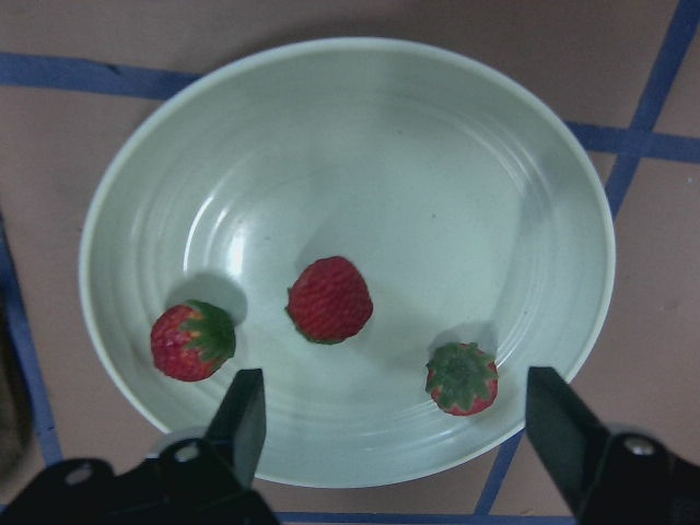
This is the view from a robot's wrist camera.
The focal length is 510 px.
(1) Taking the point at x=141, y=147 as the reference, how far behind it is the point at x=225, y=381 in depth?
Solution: ~7.0 cm.
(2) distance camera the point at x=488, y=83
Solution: ~15.5 cm.
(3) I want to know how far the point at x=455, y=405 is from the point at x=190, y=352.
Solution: ~10.7 cm.
